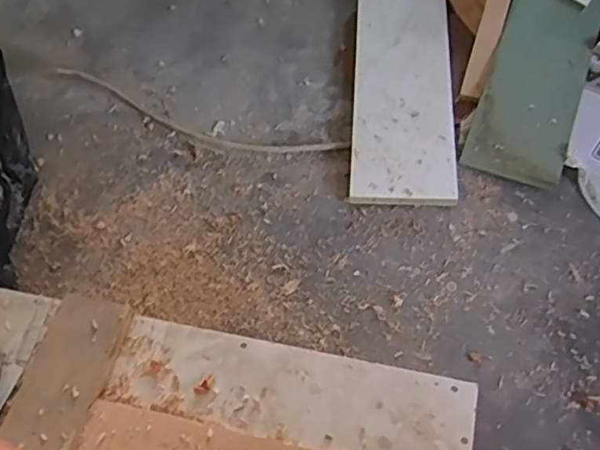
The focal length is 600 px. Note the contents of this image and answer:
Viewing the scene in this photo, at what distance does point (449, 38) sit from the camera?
3.750ft

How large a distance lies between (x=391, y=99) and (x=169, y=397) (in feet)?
2.202

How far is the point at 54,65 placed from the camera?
117.6cm

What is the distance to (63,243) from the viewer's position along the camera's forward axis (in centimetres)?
96.0

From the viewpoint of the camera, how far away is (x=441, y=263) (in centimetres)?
89.4

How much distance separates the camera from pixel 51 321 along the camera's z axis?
0.638 metres

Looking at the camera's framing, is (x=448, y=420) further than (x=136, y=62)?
No

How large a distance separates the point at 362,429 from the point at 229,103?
0.716 metres

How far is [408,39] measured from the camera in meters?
1.101

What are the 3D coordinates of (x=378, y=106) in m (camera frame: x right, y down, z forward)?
(0.136, -0.202, 1.041)

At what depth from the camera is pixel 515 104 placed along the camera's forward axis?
997mm

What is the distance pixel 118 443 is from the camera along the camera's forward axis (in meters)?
0.560

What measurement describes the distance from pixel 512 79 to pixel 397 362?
1.724 feet

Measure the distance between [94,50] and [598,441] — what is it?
1082 mm

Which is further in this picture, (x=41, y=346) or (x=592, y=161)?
(x=592, y=161)

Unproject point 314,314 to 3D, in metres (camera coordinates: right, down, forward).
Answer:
(0.022, 0.128, 0.859)

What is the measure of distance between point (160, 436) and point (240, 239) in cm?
42.0

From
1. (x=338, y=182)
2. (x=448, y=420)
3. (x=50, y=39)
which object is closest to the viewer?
(x=448, y=420)

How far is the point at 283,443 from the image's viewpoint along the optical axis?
55.3 centimetres

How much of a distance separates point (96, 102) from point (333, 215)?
49.8cm

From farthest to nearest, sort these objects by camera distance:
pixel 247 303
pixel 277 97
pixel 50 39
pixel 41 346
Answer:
pixel 50 39 > pixel 277 97 > pixel 247 303 > pixel 41 346

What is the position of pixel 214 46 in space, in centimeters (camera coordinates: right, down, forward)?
(-16.5, -34.6, 118.9)

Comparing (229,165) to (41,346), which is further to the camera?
(229,165)
